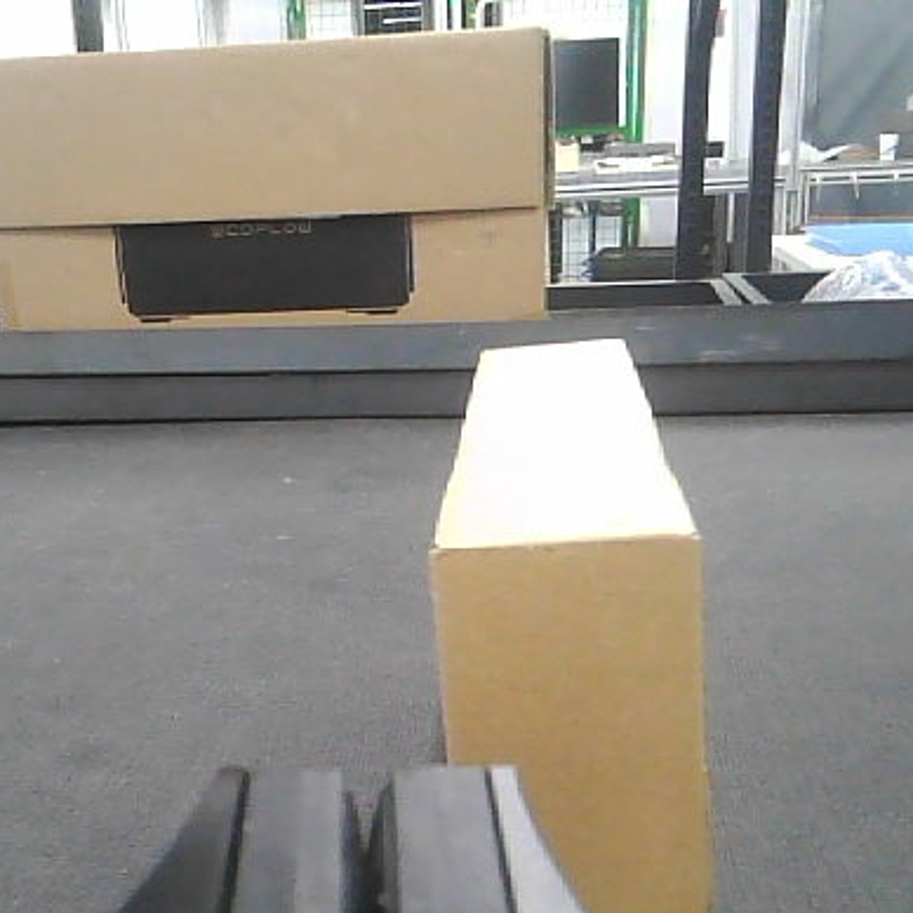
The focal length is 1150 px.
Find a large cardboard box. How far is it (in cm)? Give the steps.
Position in the image: (568, 547)
Edges: (445, 711), (701, 703)
Size in pixels = √((701 - 445)² + (711 - 703)²) = 256 px
True size ≈ 4.8 cm
Distance = focal length × true size / size in pixels = 1150 × 4.8 / 256 = 21.6 cm
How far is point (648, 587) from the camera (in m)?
0.21
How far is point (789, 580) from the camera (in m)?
0.59
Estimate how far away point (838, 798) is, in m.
0.41
